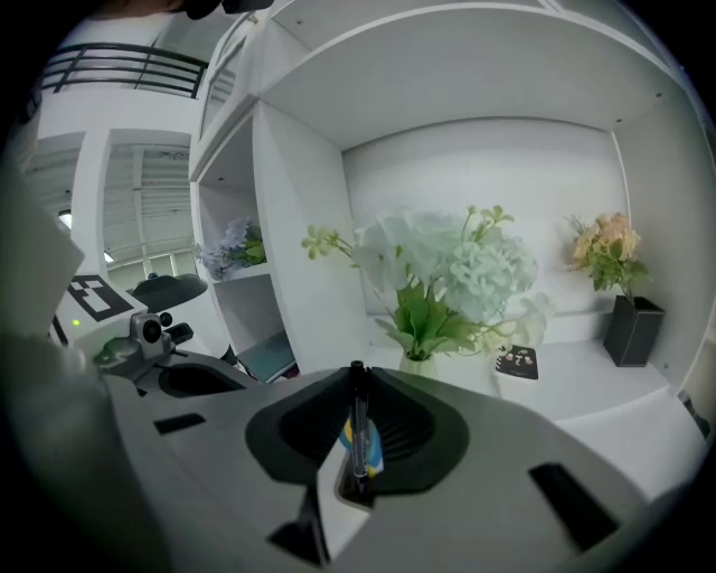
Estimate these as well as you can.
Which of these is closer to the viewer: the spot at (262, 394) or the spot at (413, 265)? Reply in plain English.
From the camera's viewpoint, the closer of the spot at (262, 394) and the spot at (413, 265) is the spot at (262, 394).

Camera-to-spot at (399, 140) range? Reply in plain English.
The picture puts the spot at (399, 140) at a depth of 11.7 inches.

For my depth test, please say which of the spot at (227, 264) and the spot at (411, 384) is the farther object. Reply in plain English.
Of the spot at (227, 264) and the spot at (411, 384), the camera is farther from the spot at (227, 264).

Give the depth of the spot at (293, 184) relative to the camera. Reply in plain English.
The range from the camera to the spot at (293, 184) is 8.8 inches.

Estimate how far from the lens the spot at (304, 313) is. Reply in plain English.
The depth of the spot at (304, 313) is 9.6 inches.

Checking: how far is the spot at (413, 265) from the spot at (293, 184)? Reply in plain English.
The spot at (293, 184) lies at a distance from the spot at (413, 265) of about 9.3 inches.

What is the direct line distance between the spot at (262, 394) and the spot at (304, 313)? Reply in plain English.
Straight-line distance, the spot at (262, 394) to the spot at (304, 313): 7.4 inches.

